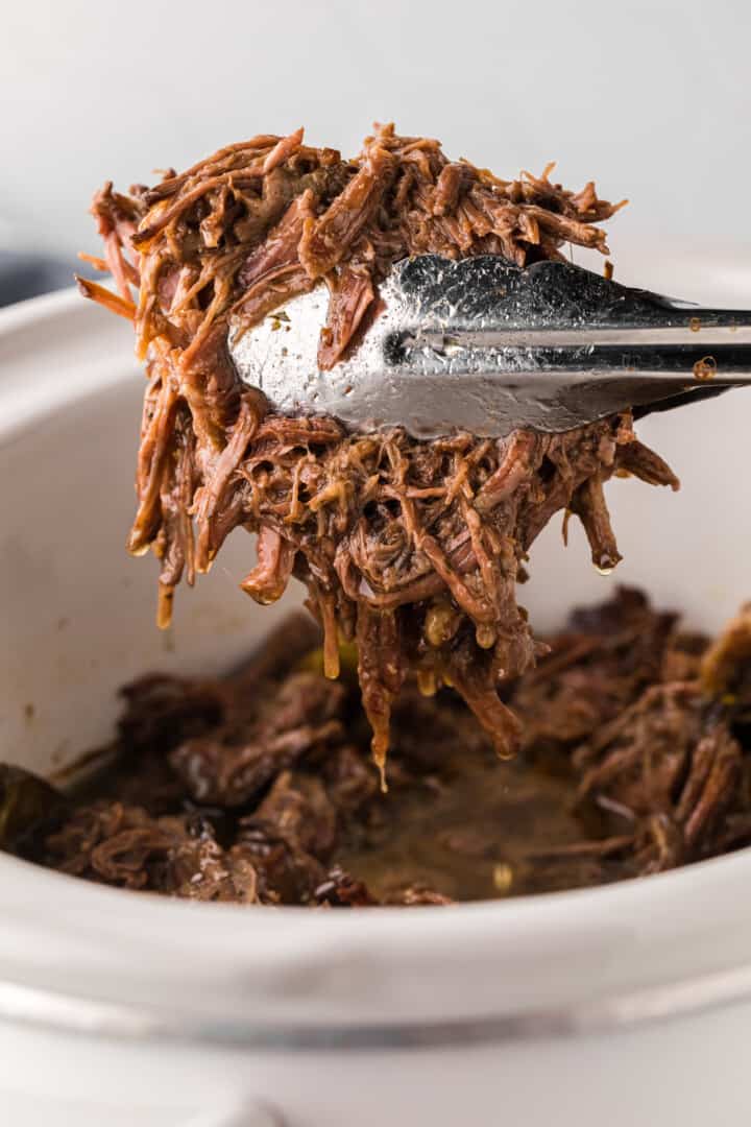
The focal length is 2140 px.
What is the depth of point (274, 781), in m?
0.58
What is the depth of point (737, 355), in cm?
42.6
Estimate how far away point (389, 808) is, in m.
0.58
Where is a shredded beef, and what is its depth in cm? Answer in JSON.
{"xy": [329, 481], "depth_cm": 44.3}
